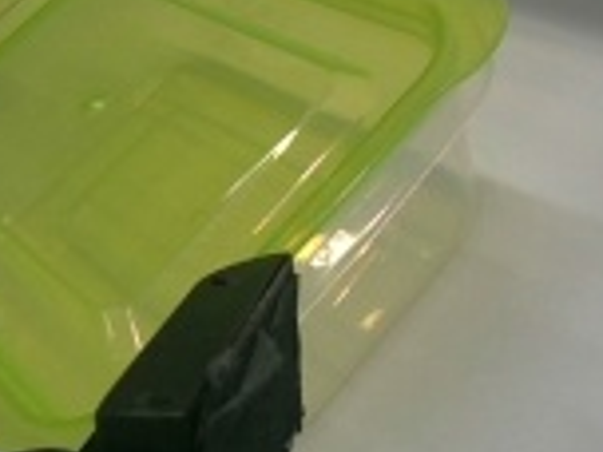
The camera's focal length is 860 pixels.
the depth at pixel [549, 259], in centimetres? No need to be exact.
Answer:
17 centimetres or so.
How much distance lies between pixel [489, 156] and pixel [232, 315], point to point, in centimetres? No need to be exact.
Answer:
I'd say 12 centimetres.
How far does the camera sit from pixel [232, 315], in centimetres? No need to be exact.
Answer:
Somewhere near 9 centimetres.
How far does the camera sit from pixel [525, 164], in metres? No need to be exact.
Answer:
It's roughly 0.19 metres from the lens.
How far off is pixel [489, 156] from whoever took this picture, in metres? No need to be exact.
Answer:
Pixel [489, 156] sits about 0.20 metres away.
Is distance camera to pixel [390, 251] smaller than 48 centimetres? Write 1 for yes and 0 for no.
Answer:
1
